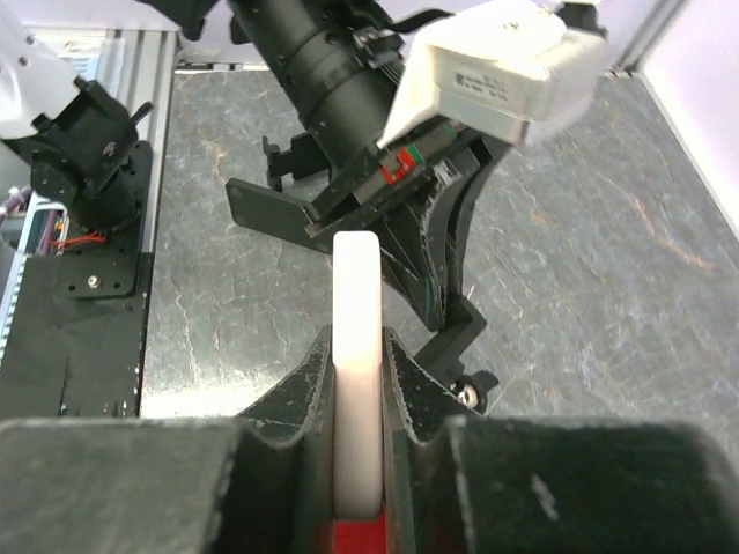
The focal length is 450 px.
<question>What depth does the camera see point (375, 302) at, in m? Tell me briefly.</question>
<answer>Point (375, 302) appears at a camera distance of 0.111 metres.</answer>
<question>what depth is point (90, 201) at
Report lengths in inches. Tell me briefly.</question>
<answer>The depth of point (90, 201) is 16.1 inches.</answer>
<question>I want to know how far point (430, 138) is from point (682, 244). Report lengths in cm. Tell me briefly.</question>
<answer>The actual distance between point (430, 138) and point (682, 244) is close to 52.8 centimetres.</answer>
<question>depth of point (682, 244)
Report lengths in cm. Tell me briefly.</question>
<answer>The estimated depth of point (682, 244) from the camera is 55.8 centimetres.</answer>
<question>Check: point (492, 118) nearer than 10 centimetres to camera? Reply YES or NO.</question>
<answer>NO</answer>
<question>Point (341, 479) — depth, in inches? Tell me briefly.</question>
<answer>The distance from the camera to point (341, 479) is 3.9 inches.</answer>
